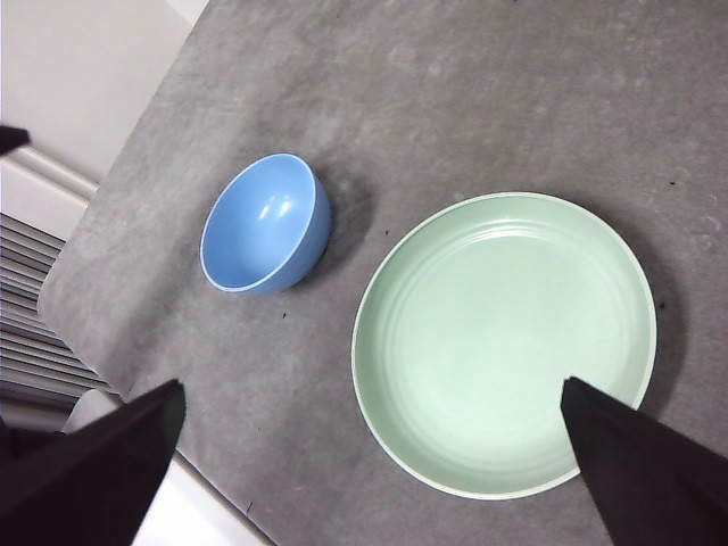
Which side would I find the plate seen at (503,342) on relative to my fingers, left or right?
right
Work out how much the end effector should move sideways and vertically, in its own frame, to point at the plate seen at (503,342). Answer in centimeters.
8.6 cm to the right, then 9.5 cm down
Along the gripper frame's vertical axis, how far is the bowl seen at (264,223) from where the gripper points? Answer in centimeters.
6.8 cm down
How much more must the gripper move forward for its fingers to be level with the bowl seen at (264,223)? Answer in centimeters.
38.9 cm
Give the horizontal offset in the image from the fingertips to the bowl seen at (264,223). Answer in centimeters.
10.8 cm to the left
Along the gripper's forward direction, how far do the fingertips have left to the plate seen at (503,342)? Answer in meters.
0.196 m
